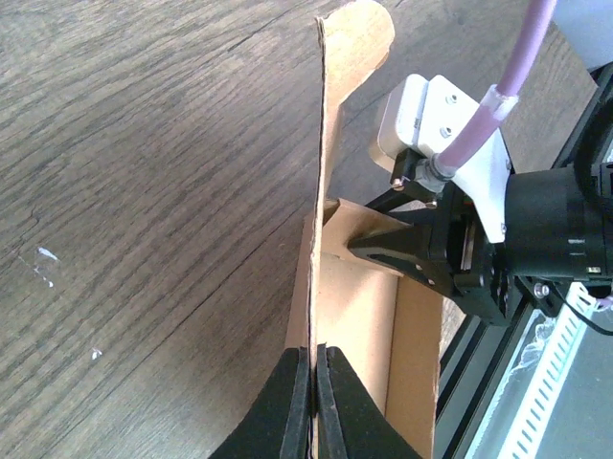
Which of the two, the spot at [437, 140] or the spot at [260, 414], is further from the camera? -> spot at [437, 140]
